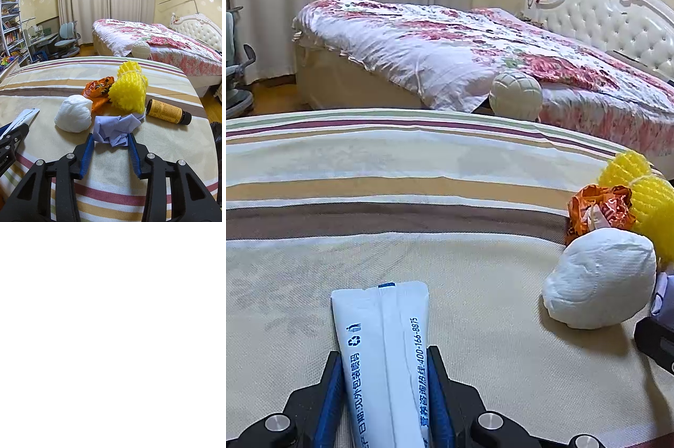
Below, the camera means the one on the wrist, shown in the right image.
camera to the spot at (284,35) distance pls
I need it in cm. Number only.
207.6
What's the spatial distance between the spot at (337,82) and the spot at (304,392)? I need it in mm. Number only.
1460
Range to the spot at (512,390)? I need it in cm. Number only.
11.9
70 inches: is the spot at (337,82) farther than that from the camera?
no
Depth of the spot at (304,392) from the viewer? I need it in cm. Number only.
7.9
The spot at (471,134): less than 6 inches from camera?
no
